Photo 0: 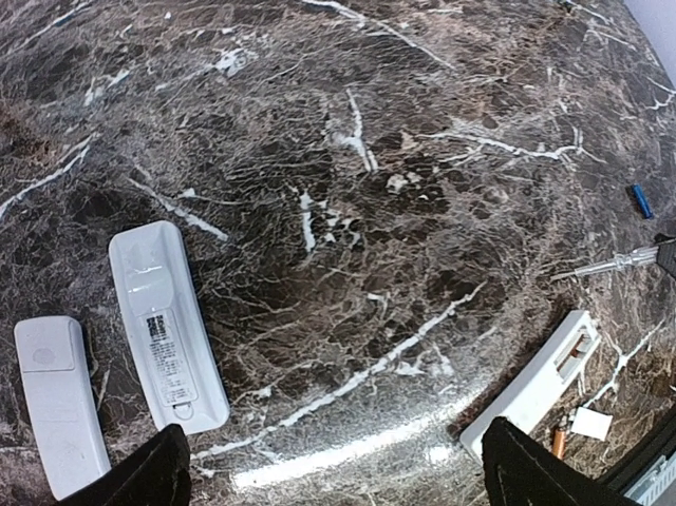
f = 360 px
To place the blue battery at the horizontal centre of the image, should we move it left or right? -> left
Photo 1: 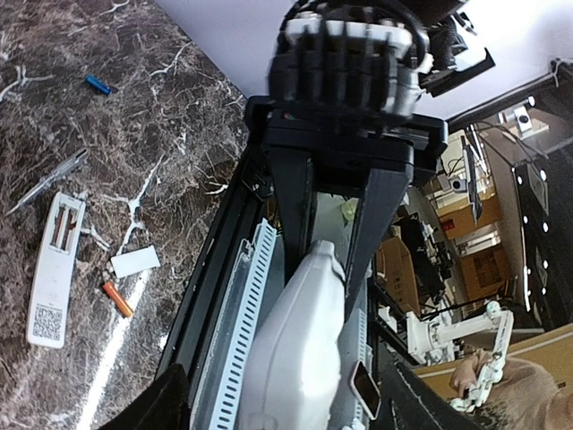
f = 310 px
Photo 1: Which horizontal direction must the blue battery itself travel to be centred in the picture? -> right
